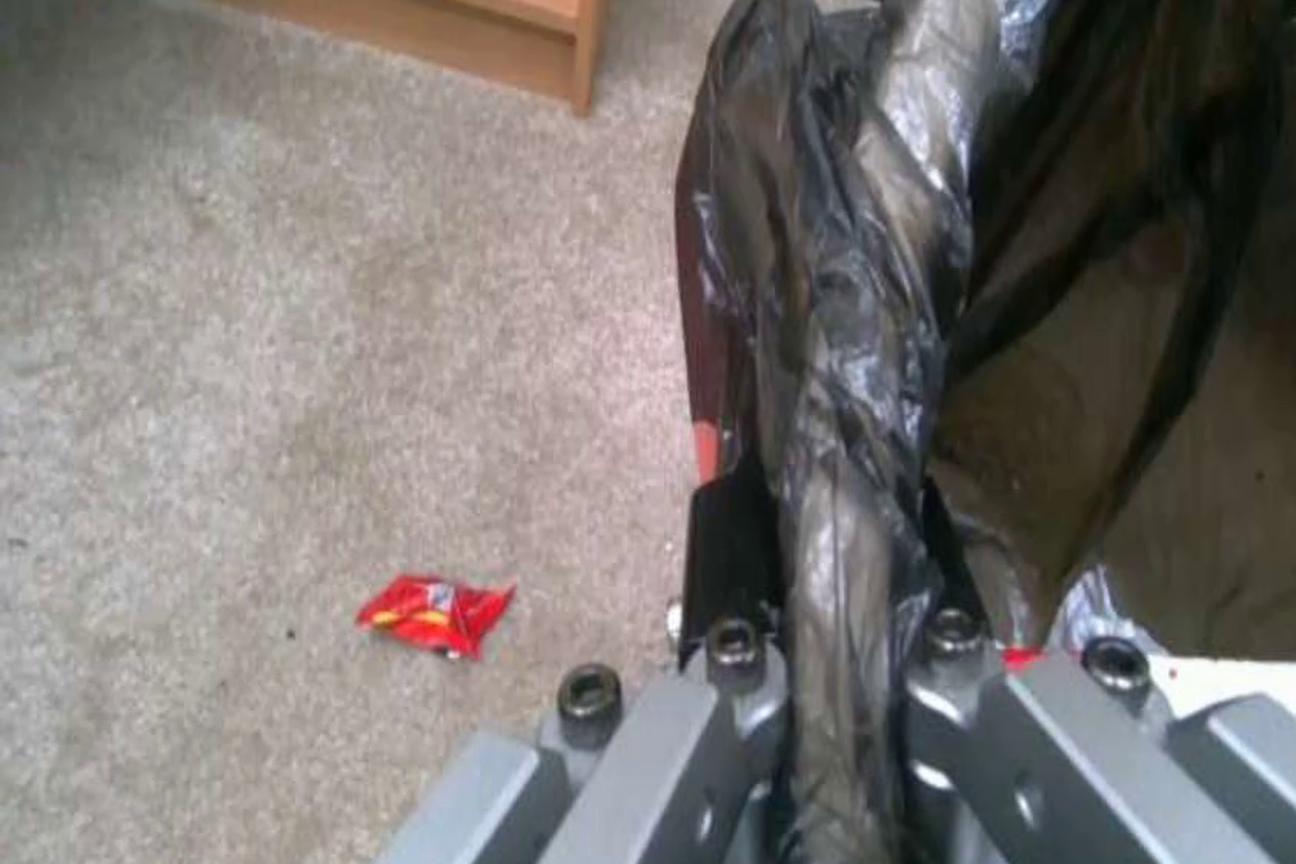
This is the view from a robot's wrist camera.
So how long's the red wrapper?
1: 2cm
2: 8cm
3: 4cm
2
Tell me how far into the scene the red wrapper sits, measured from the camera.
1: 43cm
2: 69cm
1
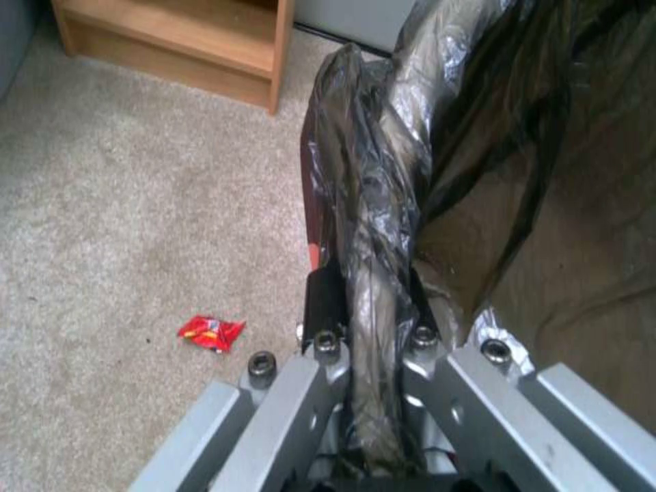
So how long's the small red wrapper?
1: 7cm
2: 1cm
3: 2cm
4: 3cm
1
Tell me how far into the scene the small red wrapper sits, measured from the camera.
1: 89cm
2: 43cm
2
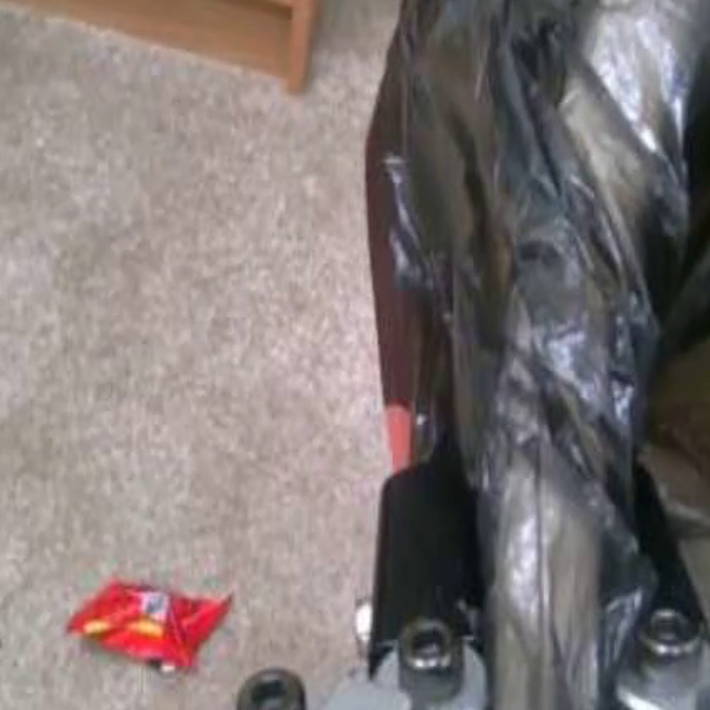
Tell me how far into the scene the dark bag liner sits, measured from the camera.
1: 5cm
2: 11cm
2
